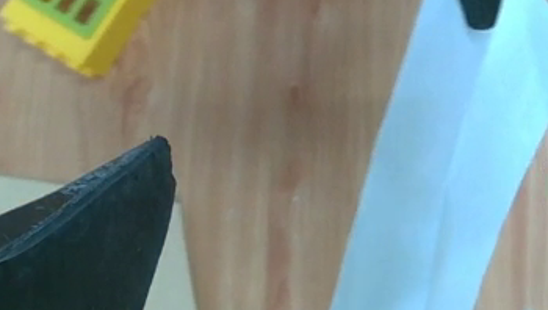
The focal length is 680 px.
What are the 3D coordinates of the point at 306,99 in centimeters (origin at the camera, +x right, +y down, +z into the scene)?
(2.0, -3.4, 41.7)

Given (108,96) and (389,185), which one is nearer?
(389,185)

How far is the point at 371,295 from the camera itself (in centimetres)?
22.4

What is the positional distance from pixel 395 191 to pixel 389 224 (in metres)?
0.011

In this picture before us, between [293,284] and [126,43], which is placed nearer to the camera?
[293,284]

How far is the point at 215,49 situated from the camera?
1.413 ft

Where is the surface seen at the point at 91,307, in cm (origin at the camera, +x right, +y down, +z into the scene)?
(-2.8, 2.4, 11.4)

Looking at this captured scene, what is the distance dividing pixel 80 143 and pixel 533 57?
0.284 metres

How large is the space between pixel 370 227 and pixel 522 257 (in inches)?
7.86

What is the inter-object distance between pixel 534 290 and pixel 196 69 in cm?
24.2

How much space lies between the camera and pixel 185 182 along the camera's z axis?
1.396 feet

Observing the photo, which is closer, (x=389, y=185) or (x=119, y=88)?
(x=389, y=185)

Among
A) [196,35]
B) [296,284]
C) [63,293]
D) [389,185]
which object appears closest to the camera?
[63,293]

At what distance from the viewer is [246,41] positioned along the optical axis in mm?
427

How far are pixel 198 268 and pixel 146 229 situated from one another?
0.935 ft

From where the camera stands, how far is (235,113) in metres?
0.424

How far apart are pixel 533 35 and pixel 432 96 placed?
2.89 inches

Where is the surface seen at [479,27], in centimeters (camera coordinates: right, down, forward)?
(7.3, -4.5, 23.0)

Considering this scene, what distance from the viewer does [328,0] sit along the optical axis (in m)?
0.420

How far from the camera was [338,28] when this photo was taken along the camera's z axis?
1.368ft

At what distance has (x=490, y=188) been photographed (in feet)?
0.861

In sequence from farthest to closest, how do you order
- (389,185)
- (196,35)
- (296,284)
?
(196,35), (296,284), (389,185)

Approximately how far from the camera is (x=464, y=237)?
9.93 inches
